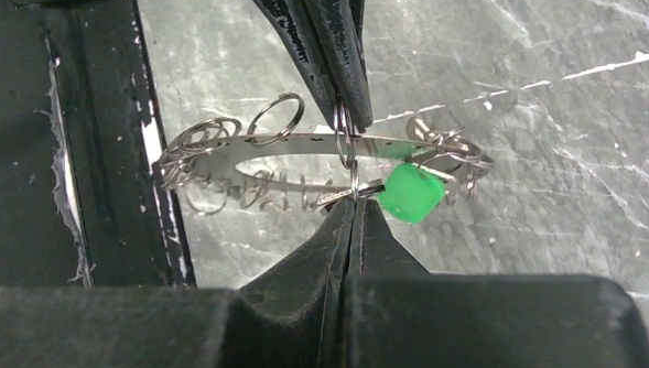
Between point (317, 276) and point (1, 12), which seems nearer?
point (317, 276)

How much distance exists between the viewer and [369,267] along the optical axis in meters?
0.089

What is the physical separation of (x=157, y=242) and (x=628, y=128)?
1.304 feet

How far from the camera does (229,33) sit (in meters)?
0.377

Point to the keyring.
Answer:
[344, 143]

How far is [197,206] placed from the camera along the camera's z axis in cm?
36.1

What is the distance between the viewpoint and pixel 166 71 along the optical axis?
1.217ft

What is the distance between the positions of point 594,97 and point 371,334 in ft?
1.439

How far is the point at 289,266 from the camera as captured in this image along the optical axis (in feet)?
0.310

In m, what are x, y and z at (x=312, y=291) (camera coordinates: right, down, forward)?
(-0.002, 0.017, 0.078)

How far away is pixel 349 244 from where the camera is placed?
105mm

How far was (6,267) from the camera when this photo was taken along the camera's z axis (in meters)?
0.344

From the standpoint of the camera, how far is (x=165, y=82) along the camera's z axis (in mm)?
370

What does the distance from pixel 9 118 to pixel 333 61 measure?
1.041 ft

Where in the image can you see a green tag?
(410, 191)

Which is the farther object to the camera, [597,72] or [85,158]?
[597,72]

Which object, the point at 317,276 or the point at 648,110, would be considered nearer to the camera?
the point at 317,276

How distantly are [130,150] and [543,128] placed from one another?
1.073 ft

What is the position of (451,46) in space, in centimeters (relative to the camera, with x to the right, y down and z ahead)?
(10.7, -11.6, 38.9)
